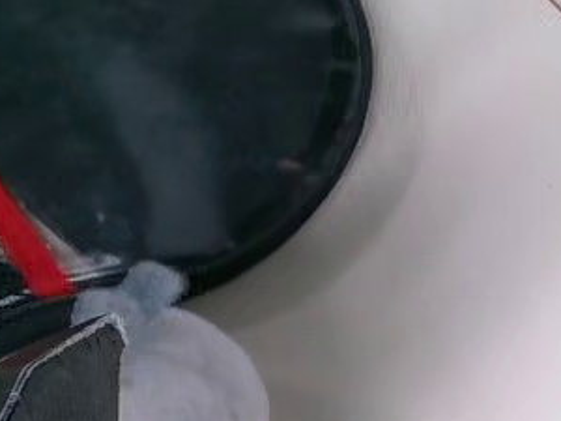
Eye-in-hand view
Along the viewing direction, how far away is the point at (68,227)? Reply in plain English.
The depth of the point at (68,227) is 10 in.
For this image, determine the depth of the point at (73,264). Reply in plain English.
Measured from the camera, the point at (73,264) is 10 in away.
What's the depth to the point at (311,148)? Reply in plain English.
Seen from the camera, the point at (311,148) lies at a depth of 11 in.
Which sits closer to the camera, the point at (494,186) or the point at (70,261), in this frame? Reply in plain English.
Checking the point at (494,186) against the point at (70,261), the one with less depth is the point at (70,261).
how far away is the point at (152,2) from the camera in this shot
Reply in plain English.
The depth of the point at (152,2) is 11 in.
